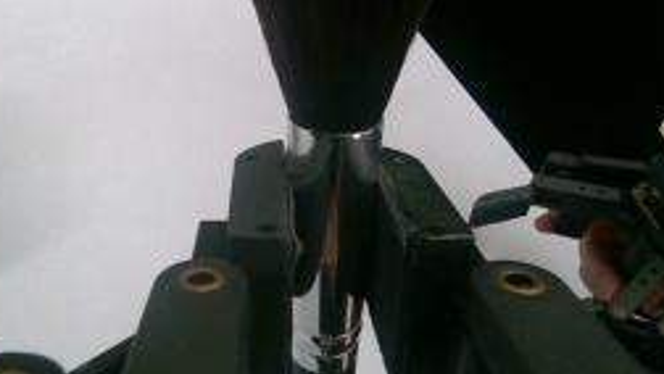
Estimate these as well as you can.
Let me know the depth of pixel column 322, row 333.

94 mm.

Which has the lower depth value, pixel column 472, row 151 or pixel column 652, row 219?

Pixel column 652, row 219.

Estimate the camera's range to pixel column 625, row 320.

312 mm.

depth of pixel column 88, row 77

299 mm.

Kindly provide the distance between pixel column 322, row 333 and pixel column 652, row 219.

302 mm.

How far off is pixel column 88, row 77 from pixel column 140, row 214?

84 mm.

